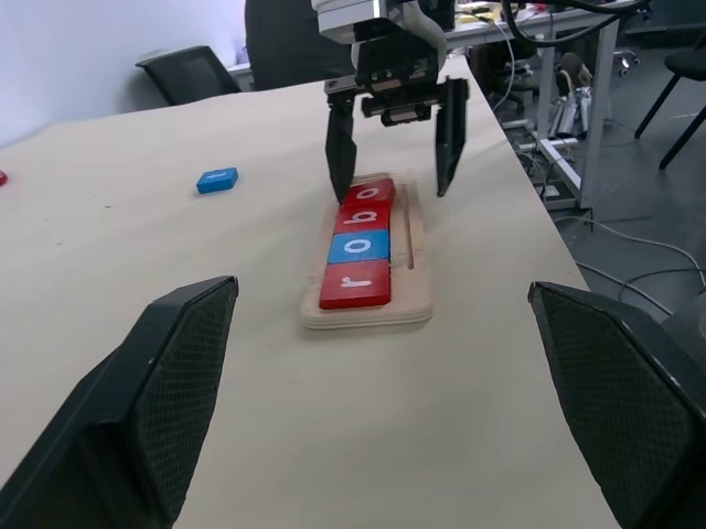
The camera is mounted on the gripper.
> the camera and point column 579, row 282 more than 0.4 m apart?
No
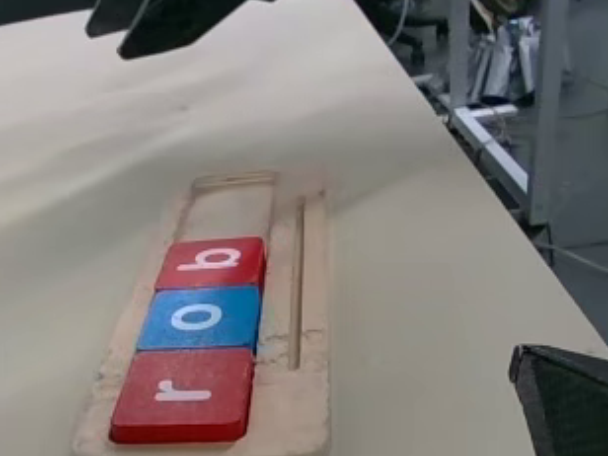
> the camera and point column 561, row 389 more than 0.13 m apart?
No
